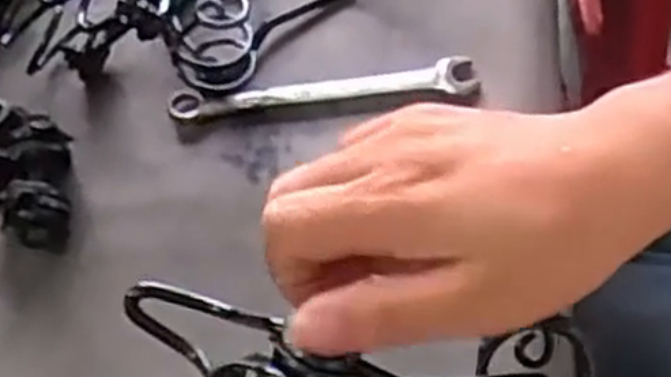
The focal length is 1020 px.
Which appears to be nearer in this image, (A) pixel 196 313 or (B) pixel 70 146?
(A) pixel 196 313

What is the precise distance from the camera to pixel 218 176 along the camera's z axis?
1.808 ft

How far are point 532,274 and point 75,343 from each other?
26.1 cm

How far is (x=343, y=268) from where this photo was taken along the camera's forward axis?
1.159ft

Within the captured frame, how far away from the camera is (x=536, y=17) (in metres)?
0.571

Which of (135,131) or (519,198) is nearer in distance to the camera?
(519,198)

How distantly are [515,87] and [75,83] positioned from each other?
0.807 feet

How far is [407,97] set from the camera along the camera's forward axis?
54.4 cm

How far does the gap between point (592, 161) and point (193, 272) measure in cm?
23.7

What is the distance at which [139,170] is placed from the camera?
56.5cm

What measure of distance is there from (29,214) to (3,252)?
33 mm

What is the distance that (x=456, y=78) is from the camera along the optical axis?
542mm

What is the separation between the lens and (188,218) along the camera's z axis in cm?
53.9

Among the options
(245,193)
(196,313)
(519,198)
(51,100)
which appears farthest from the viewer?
(51,100)

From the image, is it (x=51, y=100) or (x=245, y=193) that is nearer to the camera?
(x=245, y=193)

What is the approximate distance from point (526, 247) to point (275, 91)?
10.35 inches

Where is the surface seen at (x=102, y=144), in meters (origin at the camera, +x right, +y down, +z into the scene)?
(-0.125, -0.024, 0.581)

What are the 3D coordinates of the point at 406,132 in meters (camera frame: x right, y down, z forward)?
(0.025, -0.019, 0.356)

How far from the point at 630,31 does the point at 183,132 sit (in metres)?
0.804

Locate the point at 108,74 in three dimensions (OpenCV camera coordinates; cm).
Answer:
(-12.7, -6.5, 60.5)

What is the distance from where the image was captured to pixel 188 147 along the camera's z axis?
564 mm

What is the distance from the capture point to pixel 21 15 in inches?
23.25

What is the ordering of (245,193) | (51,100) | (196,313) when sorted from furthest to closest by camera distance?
(51,100)
(245,193)
(196,313)
